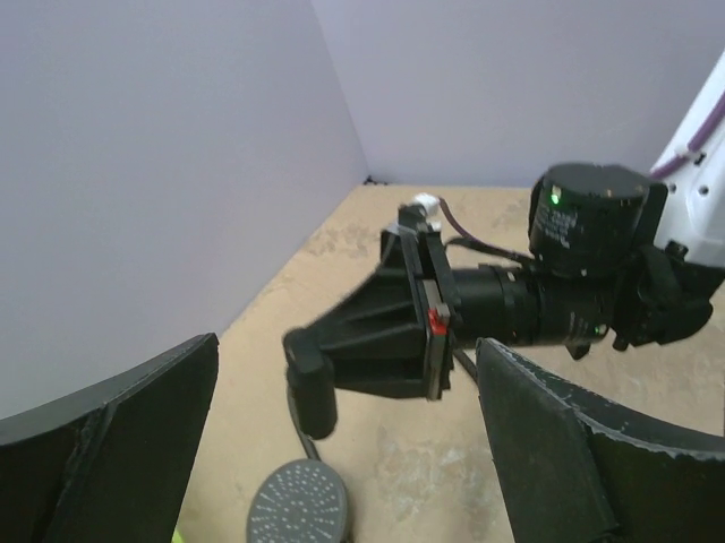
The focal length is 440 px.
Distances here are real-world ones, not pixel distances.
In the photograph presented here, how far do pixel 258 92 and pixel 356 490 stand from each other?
0.661m

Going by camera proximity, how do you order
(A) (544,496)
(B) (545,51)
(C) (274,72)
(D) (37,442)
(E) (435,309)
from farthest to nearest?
(C) (274,72)
(B) (545,51)
(E) (435,309)
(A) (544,496)
(D) (37,442)

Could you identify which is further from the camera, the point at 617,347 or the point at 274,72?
the point at 274,72

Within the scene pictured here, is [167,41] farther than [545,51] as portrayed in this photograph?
No

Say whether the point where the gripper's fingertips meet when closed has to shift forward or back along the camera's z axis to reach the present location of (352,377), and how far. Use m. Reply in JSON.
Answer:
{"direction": "forward", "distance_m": 0.113}

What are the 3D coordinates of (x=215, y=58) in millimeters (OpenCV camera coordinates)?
(-246, -347, 701)

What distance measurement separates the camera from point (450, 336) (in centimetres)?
24.8

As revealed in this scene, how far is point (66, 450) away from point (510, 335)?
249 millimetres

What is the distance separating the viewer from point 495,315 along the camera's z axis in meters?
0.275

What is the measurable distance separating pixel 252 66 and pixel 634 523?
83.9cm

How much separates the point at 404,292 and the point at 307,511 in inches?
12.06

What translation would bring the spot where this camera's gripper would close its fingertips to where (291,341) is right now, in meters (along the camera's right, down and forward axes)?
(-0.036, 0.013, 0.102)

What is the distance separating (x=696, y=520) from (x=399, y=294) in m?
0.238

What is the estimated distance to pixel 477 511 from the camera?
44.2cm

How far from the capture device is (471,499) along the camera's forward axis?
17.80 inches

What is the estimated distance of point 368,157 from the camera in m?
1.055

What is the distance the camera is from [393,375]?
265 mm

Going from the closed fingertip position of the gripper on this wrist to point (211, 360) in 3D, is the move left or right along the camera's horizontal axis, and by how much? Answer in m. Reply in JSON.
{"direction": "left", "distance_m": 0.042}

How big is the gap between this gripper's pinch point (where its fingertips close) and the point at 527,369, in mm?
60

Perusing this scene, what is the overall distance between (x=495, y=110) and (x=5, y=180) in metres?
0.748

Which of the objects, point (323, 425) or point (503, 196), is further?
point (503, 196)

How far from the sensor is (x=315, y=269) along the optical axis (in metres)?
0.839

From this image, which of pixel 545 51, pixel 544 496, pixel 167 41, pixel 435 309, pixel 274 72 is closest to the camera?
pixel 544 496

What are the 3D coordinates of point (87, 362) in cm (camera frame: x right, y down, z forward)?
(-39.1, 12.1, 60.6)

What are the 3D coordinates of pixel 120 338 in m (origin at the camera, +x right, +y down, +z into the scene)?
(-0.363, 0.093, 0.638)

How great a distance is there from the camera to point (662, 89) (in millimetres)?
659

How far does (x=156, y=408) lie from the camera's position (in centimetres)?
10.5
